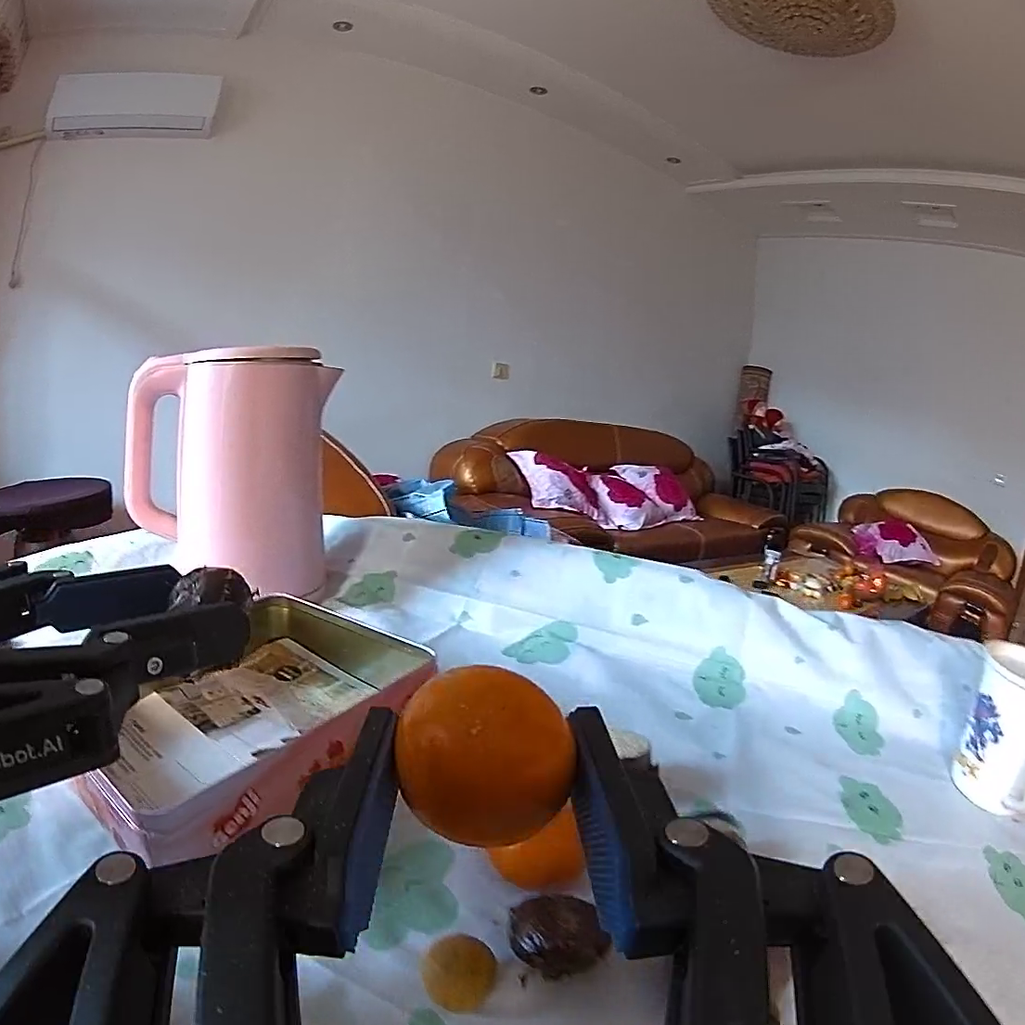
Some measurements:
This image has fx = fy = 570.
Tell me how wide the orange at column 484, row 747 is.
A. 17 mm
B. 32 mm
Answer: B
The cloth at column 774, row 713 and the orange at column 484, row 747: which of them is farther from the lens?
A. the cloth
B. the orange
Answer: A
